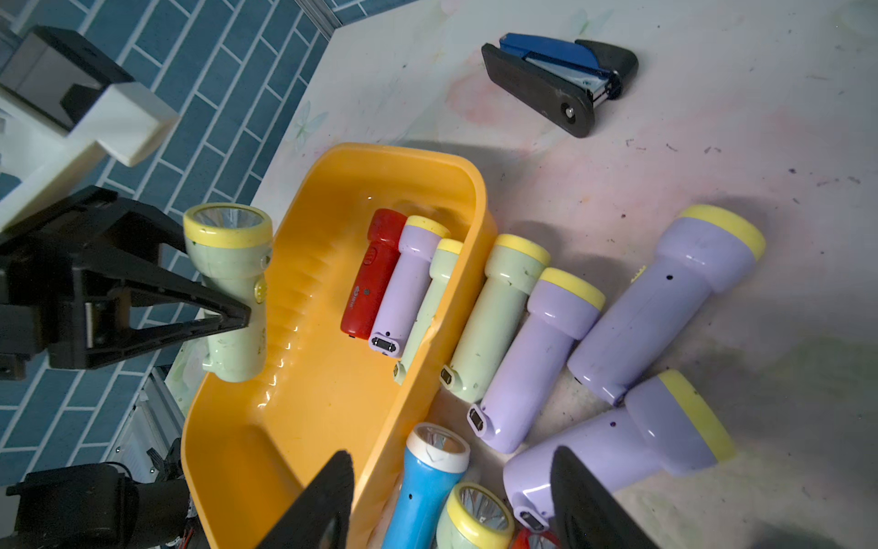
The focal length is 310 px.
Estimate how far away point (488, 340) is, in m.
0.23
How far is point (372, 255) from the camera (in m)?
0.30
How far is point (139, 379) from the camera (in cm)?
55.8
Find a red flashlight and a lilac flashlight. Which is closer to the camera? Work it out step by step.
Red flashlight: pixel (388, 222), depth ≈ 30.3 cm
Lilac flashlight: pixel (565, 304), depth ≈ 20.1 cm
Comparison: 20.1 < 30.3
Closer: lilac flashlight
